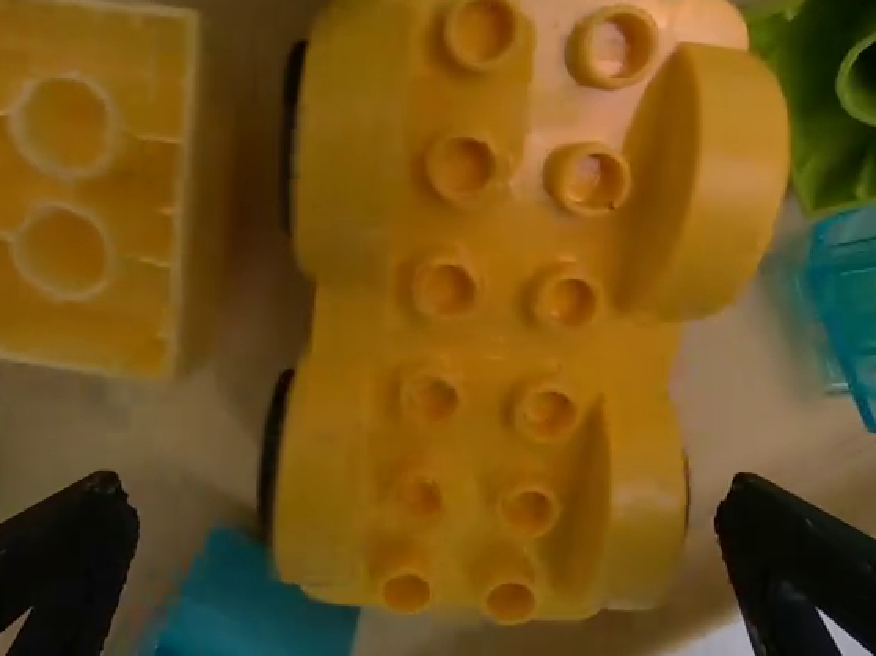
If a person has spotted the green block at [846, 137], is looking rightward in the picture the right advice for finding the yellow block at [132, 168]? no
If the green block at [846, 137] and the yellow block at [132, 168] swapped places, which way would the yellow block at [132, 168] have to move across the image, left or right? right
